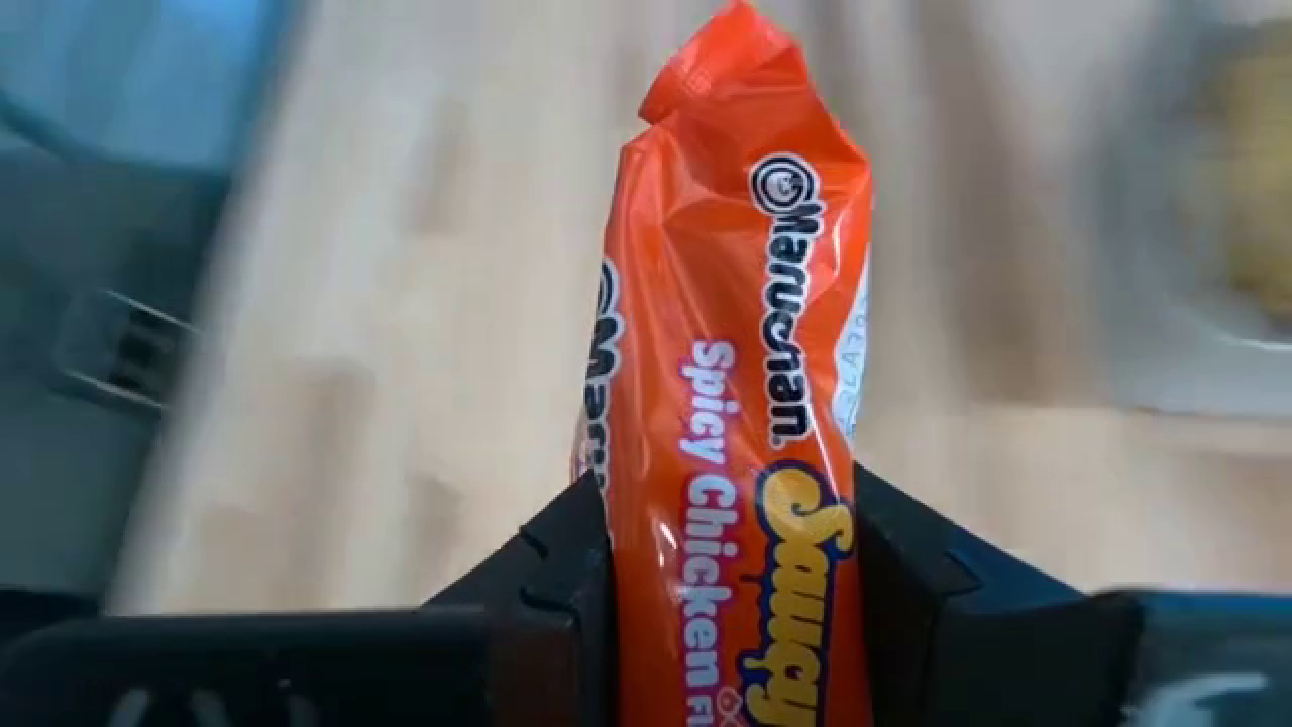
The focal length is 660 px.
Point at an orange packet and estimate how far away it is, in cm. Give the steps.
Pixel: (729, 336)
Endpoints: (590, 364), (863, 365)
Apparent size = sqrt((863 - 590)**2 + (365 - 364)**2) = 273 px
Real size ~ 3.4 cm
Distance = focal length * real size / apparent size = 660 * 3.4 / 273 = 8.2 cm
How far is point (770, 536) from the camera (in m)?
0.072
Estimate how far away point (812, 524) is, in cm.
7.2
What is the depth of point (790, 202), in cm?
8.3
